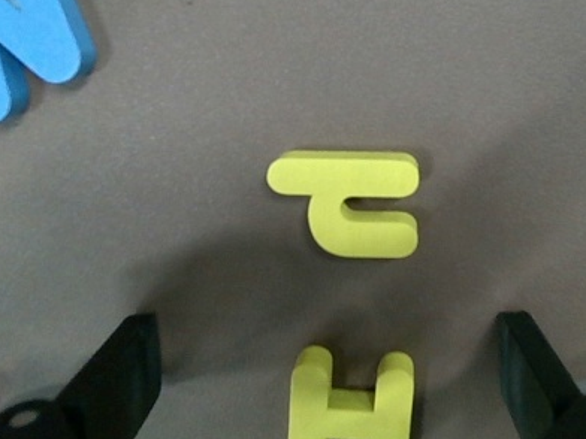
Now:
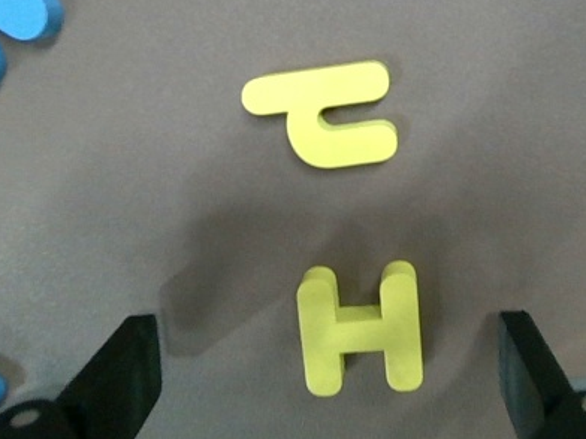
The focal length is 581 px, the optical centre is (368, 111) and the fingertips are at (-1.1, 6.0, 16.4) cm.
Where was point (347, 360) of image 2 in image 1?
out of view
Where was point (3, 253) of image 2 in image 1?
out of view
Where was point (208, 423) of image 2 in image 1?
out of view
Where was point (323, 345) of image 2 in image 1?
[310, 430]
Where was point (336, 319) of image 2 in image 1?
[327, 407]
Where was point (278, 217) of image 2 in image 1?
[284, 291]
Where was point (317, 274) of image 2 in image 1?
[315, 357]
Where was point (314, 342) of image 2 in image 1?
[302, 426]
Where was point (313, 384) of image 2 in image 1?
out of view
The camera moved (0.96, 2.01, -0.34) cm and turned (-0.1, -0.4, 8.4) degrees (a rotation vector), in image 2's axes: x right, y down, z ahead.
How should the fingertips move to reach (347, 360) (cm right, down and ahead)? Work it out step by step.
Match in image 1: out of view, so can't triangulate
Depth ≈ 15.3 cm
Right of the camera = (x - centre x) · depth / focal length = (347 - 368) · 15.3 / 581 = -0.6 cm
Down from the camera = (y - centre y) · depth / focal length = (360 - 111) · 15.3 / 581 = 6.6 cm
Offset = (right, down, depth) - fingertips = (-0.6, 6.6, 15.3) - (-1.1, 6.0, 16.4) = (0.5, 0.6, -1.1) cm
Between the fingers? yes
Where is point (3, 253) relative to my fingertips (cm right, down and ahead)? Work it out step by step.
Match in image 1: out of view, so can't triangulate
Depth ≈ 15.0 cm
Right of the camera = (x - centre x) · depth / focal length = (3 - 368) · 15.0 / 581 = -9.4 cm
Down from the camera = (y - centre y) · depth / focal length = (253 - 111) · 15.0 / 581 = 3.7 cm
Offset = (right, down, depth) - fingertips = (-9.4, 3.7, 15.0) - (-1.1, 6.0, 16.4) = (-8.3, -2.3, -1.4) cm
Between the fingers? no
